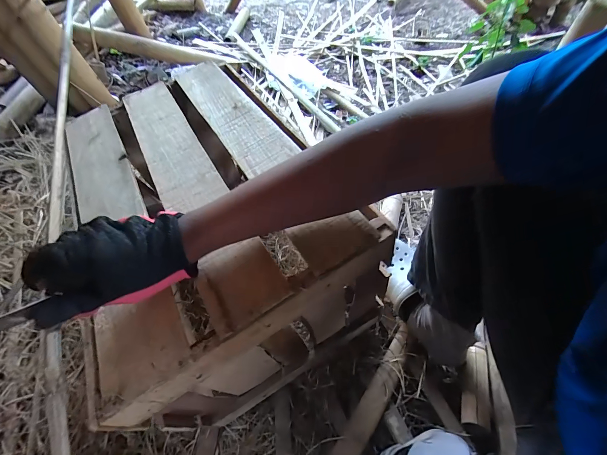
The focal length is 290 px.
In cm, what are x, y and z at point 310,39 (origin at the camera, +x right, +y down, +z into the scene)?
(3.9, -100.6, 156.9)

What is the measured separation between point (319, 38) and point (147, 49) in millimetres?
880

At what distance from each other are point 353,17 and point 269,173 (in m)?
1.829

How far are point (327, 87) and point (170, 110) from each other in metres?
0.876

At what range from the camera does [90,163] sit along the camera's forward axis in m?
0.515

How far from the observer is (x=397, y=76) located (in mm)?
1335

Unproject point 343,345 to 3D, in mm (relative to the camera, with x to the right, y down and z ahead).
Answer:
(81, 241, 596)

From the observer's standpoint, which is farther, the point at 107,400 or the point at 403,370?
the point at 403,370

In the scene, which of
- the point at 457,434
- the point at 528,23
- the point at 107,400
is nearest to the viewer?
the point at 107,400

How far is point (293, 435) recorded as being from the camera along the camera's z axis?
579 millimetres

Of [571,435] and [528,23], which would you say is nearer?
[571,435]

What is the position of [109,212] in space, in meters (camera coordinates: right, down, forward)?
(-0.286, -0.021, 0.433)

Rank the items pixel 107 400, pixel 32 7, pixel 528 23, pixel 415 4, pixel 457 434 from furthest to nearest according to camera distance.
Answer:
pixel 415 4, pixel 528 23, pixel 32 7, pixel 457 434, pixel 107 400

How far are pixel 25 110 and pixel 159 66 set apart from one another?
1.966 feet

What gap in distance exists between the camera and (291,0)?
6.331ft

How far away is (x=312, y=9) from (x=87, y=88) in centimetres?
139.3

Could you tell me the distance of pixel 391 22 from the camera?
1659 mm

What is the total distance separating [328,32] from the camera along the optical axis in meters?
1.608

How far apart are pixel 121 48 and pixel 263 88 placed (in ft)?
2.667

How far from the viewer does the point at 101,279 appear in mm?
278

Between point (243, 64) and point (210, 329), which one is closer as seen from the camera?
point (210, 329)

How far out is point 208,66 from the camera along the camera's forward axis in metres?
0.648

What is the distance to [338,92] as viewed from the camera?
49.84 inches
